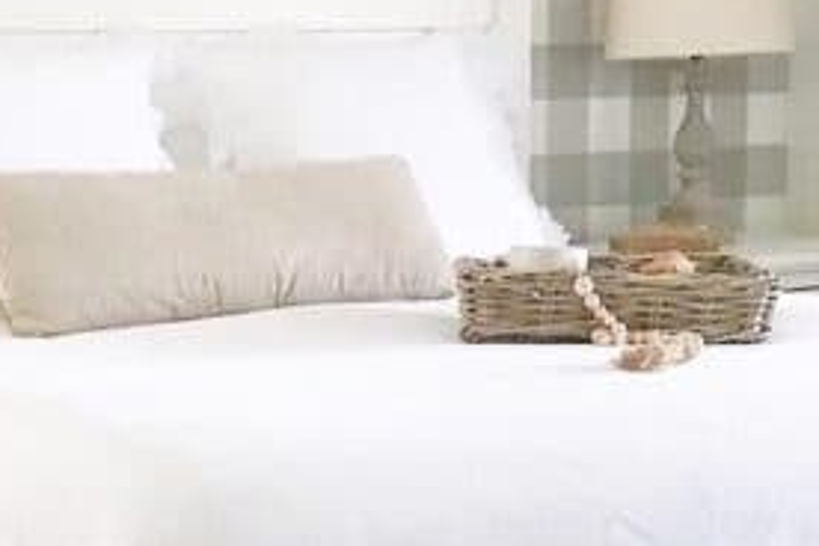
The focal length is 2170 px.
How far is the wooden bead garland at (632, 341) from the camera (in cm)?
272.7
